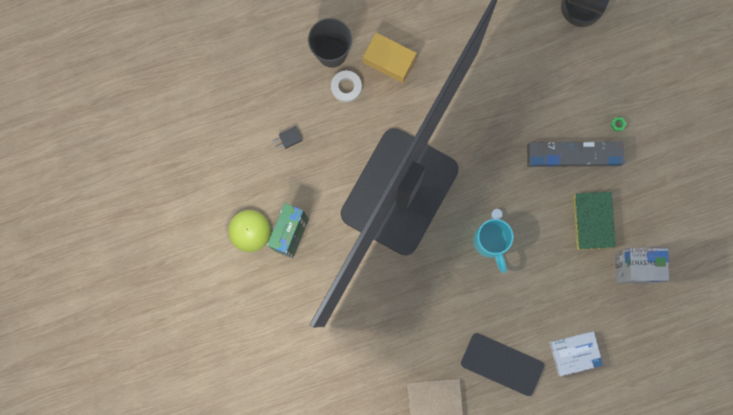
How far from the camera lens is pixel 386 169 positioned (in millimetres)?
2218

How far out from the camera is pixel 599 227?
7.170 ft

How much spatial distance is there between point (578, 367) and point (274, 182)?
703mm

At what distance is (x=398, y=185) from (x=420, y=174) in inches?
1.88

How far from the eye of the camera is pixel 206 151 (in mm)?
2235

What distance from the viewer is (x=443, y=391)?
84.94 inches

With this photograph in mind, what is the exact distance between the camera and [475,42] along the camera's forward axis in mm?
1882

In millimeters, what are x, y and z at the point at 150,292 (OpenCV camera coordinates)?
(-430, 170, 2206)

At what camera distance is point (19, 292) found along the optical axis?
7.246 ft

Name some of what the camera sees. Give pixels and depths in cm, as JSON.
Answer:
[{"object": "box", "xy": [288, 231], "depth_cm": 204.0}]

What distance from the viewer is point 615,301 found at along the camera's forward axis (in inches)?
86.47

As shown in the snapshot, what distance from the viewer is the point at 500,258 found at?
212.7 cm

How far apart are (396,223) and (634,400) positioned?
58.3 cm

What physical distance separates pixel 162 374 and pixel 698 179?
44.91 inches

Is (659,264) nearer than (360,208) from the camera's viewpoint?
Yes

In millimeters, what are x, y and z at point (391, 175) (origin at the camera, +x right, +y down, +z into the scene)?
(49, -63, 2217)
